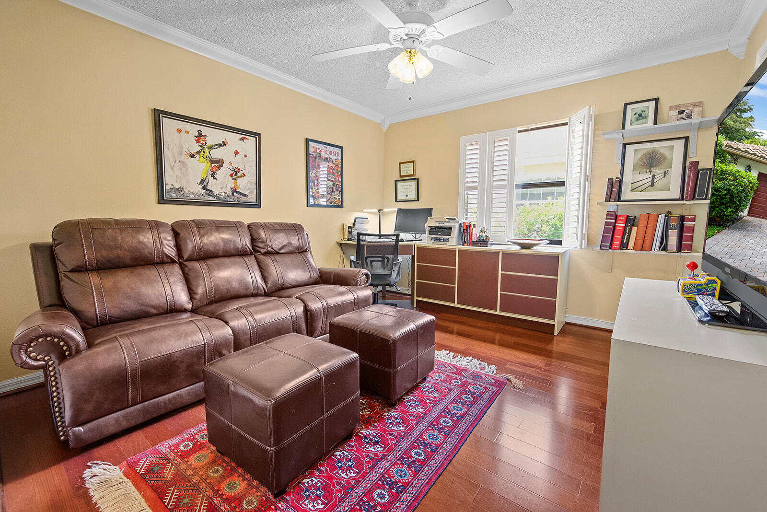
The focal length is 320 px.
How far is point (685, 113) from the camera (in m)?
2.572
